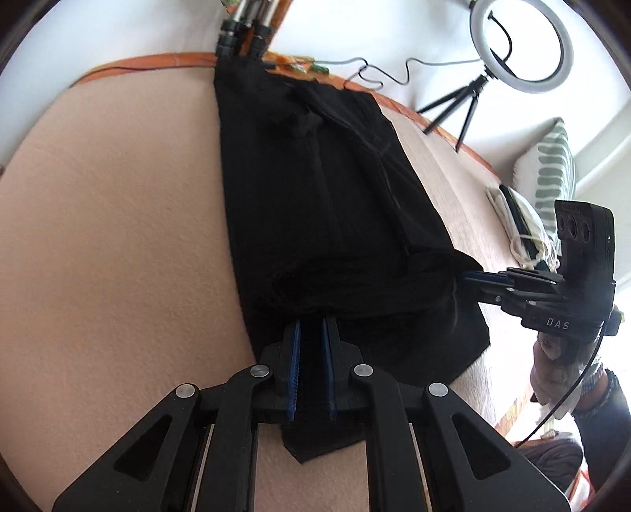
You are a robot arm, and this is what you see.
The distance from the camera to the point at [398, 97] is 42.8 centimeters.
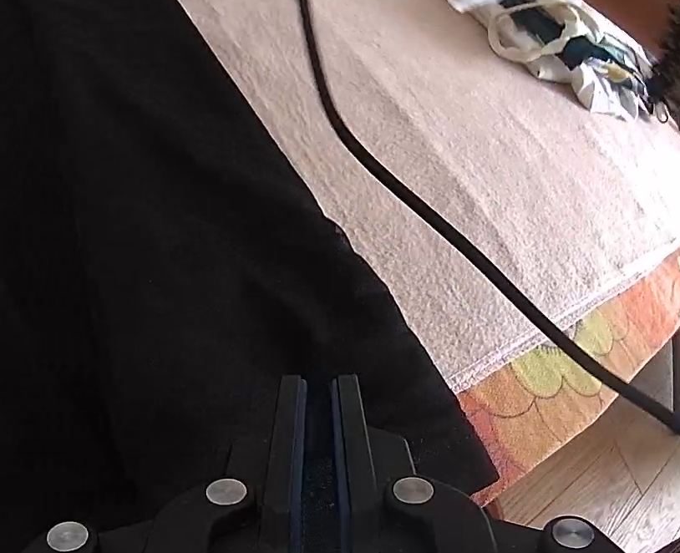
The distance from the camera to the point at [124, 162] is 17.0 centimeters.
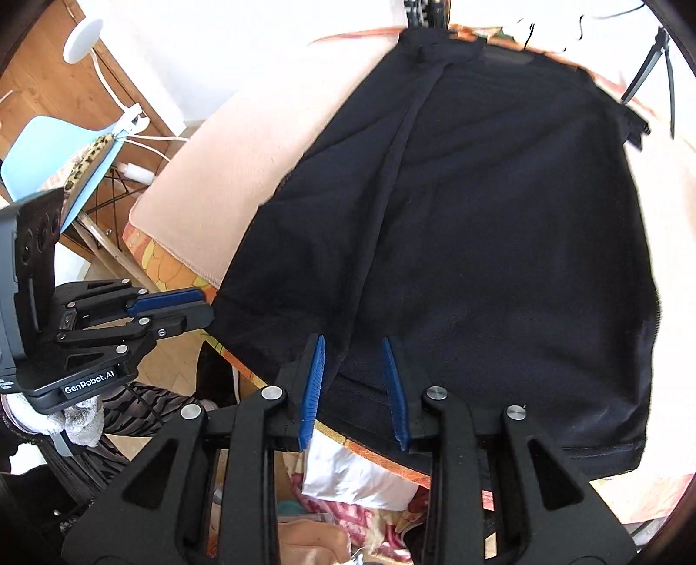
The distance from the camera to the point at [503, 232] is 13.4 centimeters.
